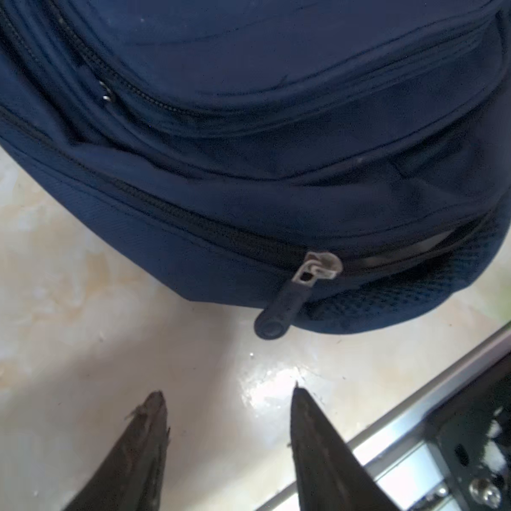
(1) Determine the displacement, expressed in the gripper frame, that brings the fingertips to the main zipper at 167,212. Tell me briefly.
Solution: Should be 2.3 cm left, 5.0 cm up and 4.7 cm forward.
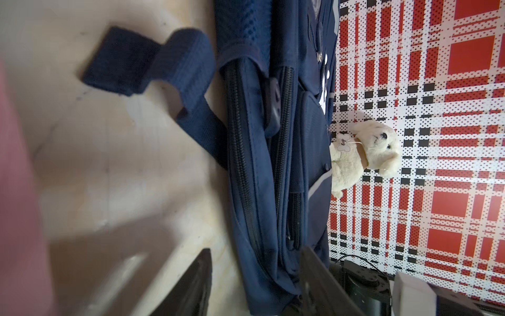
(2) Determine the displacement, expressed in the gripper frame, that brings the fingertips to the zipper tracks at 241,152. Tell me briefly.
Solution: Should be 0.8 cm left, 3.8 cm up and 4.0 cm forward.
